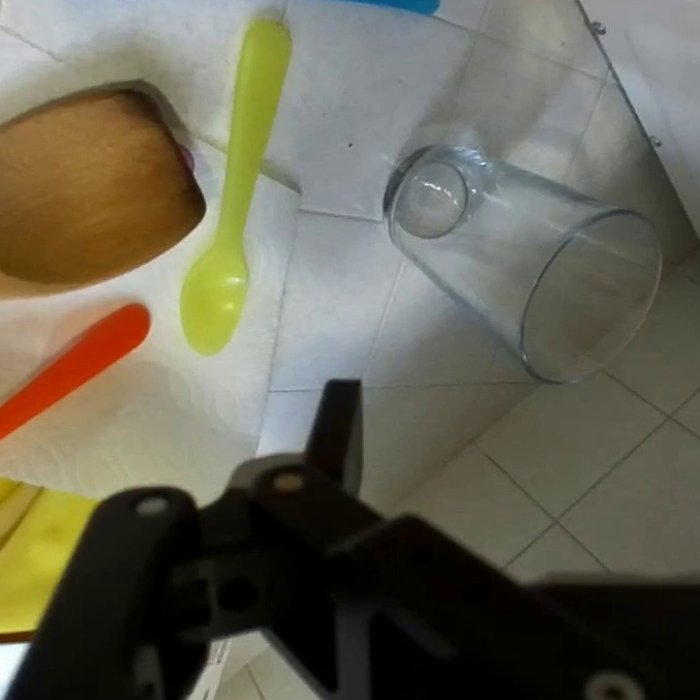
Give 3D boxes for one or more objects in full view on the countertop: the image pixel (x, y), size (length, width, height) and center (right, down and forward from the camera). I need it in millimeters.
1. clear drinking glass: [564, 278]; [81, 79, 132]; [74, -54, 374] mm

